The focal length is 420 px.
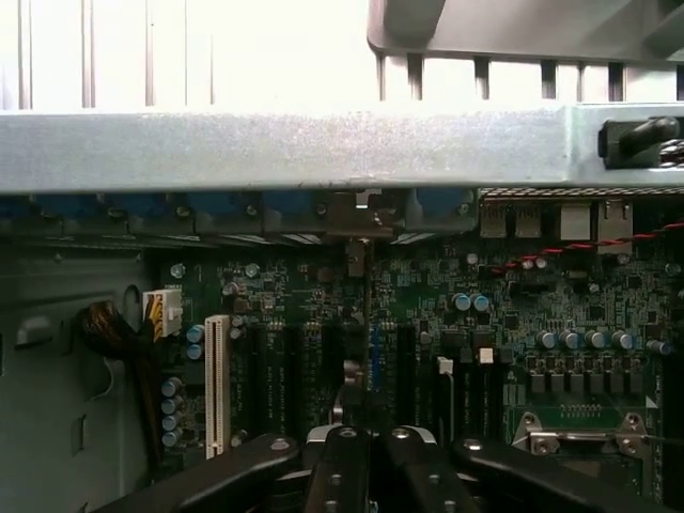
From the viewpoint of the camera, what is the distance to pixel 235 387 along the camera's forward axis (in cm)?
23.2

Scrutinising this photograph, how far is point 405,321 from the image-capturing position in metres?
0.230

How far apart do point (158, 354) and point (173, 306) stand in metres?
0.031

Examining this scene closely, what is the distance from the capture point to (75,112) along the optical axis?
83mm

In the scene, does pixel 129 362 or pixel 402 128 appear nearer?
pixel 402 128

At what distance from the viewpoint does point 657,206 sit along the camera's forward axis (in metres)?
0.216

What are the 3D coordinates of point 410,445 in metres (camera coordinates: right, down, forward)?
(0.016, 0.043, 0.098)

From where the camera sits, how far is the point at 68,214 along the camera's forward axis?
4.67 inches

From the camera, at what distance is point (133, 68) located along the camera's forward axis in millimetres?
250

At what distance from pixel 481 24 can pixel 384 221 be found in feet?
0.628

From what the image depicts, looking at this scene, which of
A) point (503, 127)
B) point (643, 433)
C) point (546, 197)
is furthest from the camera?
point (643, 433)

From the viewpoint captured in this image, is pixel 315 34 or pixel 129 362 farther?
pixel 315 34

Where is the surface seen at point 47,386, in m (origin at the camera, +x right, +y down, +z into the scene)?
(-0.111, 0.047, 0.158)

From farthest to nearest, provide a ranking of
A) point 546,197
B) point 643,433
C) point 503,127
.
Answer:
point 643,433 > point 546,197 > point 503,127

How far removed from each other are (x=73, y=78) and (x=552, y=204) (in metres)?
0.281

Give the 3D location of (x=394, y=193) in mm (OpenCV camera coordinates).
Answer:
(16, -20, 122)

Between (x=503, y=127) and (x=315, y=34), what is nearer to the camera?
(x=503, y=127)

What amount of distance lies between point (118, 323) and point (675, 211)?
275 mm

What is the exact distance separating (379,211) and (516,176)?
0.156 ft

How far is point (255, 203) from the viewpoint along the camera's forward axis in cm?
12.0

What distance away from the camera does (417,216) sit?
122 millimetres

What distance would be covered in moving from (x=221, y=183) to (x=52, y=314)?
12.2 cm

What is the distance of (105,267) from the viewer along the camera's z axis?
0.637ft
